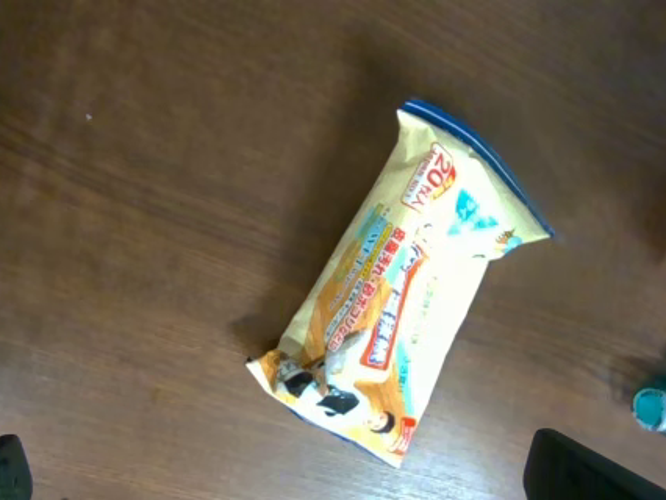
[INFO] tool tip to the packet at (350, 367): 20 centimeters
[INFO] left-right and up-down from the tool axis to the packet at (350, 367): 4 centimeters right and 10 centimeters down
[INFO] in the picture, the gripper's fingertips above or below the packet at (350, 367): below
